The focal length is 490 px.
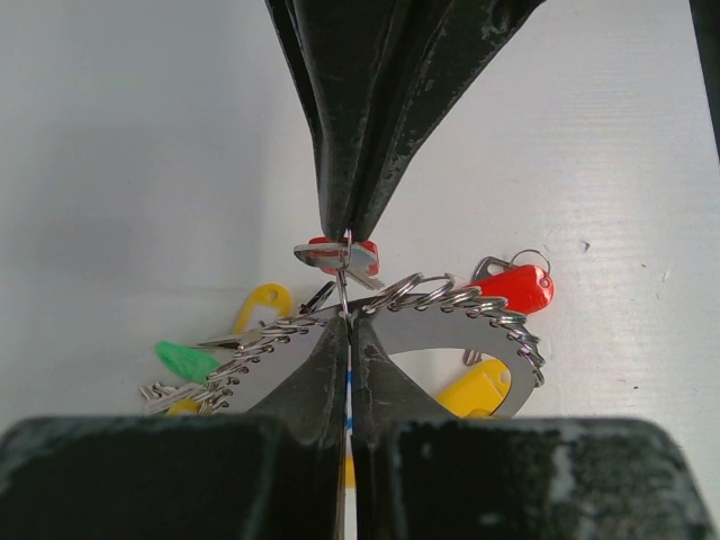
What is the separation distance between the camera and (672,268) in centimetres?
23.0

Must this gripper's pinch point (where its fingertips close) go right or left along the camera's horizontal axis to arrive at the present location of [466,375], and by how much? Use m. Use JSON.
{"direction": "right", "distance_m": 0.051}

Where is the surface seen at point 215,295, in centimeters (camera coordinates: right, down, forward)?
(-7.2, 1.3, 24.1)

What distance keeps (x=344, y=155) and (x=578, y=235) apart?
170 millimetres

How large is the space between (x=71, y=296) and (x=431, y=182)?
19.3cm

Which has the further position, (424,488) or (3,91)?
(3,91)

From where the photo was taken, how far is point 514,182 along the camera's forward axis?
0.24 meters

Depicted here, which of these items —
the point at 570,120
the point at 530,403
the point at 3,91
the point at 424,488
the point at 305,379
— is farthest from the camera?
the point at 3,91

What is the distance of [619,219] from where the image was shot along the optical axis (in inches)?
9.33

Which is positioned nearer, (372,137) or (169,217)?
(372,137)

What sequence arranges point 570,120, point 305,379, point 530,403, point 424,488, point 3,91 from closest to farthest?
point 424,488, point 305,379, point 530,403, point 570,120, point 3,91

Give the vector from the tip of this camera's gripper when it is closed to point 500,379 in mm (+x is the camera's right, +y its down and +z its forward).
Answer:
(65, 30, 66)

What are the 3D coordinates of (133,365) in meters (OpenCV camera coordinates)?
(-0.111, 0.046, 0.235)

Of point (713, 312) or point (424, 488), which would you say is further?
point (713, 312)

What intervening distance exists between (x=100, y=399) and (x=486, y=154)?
0.23 meters

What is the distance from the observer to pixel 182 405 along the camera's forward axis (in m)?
0.22

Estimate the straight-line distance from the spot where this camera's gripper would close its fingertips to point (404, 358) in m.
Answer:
0.08

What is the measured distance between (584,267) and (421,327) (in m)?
0.12

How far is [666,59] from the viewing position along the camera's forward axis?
258 mm

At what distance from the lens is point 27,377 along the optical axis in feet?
0.78

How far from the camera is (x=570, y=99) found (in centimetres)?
25.5

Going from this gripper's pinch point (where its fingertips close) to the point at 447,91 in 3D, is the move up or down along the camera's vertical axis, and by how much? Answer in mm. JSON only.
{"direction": "up", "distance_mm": 53}

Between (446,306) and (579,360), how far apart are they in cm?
10.9

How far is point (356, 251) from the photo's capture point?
127 millimetres

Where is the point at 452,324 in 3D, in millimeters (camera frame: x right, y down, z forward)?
(29, 17, 152)

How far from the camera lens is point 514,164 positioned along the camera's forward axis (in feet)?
0.81

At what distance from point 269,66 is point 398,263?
5.32 inches
